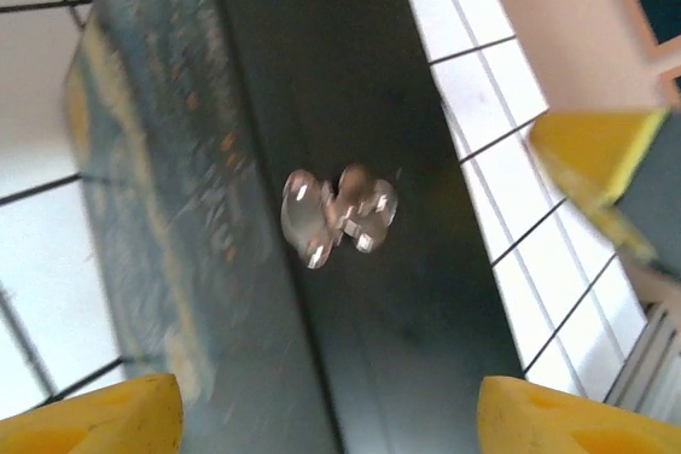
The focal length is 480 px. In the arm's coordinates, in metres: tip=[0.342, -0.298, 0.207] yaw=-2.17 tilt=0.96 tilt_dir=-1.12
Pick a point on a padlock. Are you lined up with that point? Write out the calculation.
Padlock: pixel (337, 216)
Where the gripper would land if it went straight down: (107, 391)
Offset right in the picture: about 0.013 m
Offset up in the picture: about 0.045 m
Picture right, in the arm's axes = (cos(yaw), sin(yaw)) = (cos(-2.17), sin(-2.17)) = (-0.564, -0.826)
Picture up, in the arm's axes = (-sin(yaw), cos(yaw)) = (0.826, -0.564)
Move = offset right * picture right + offset up * picture up = 0.013 * (-0.564, -0.826) + 0.045 * (0.826, -0.564) = (0.030, -0.036) m
New position = tip + move = (0.342, -0.298) + (0.030, -0.036) = (0.372, -0.334) m
Distance to move = sqrt(0.030^2 + (-0.036)^2) = 0.047 m
Lined up (within 0.02 m)? 0.047 >= 0.02, so no
